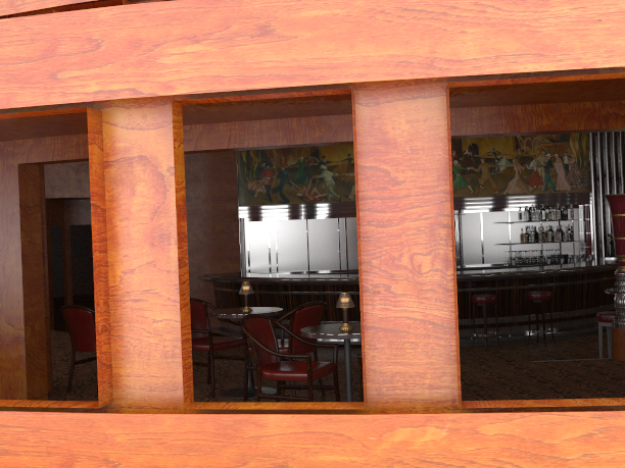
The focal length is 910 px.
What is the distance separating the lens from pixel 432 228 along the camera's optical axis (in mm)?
4183

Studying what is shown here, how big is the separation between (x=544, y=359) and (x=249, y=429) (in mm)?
8338

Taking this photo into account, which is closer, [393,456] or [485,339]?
[393,456]

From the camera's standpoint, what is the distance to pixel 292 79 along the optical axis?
403 cm

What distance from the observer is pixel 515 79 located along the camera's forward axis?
3999mm

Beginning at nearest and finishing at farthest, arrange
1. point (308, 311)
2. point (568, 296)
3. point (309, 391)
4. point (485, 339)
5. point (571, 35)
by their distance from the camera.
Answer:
point (571, 35), point (309, 391), point (308, 311), point (485, 339), point (568, 296)

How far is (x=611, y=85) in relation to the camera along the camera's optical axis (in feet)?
18.9

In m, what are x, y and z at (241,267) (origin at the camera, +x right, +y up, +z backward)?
(-1.28, -0.60, -16.20)

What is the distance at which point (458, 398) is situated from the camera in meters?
4.19

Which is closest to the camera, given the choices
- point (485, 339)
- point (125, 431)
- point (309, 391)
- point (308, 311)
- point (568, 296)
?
point (125, 431)

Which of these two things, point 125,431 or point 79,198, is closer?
point 125,431

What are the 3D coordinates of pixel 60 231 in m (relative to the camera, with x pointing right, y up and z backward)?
(-7.61, 0.06, -27.08)

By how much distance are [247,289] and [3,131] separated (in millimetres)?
2425

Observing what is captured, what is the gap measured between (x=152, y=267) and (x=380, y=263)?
1.10 metres

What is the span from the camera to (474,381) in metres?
8.08

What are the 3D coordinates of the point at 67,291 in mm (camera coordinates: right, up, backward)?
(-4398, -1029, -16113)

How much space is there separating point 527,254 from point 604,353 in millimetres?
4553

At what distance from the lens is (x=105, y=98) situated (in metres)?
4.18

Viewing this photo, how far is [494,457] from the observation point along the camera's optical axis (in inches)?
156

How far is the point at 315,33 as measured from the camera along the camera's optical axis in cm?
401

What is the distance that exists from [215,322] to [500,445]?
1214 cm

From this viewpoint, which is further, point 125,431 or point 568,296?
point 568,296

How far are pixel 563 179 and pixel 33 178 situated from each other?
11.0 m
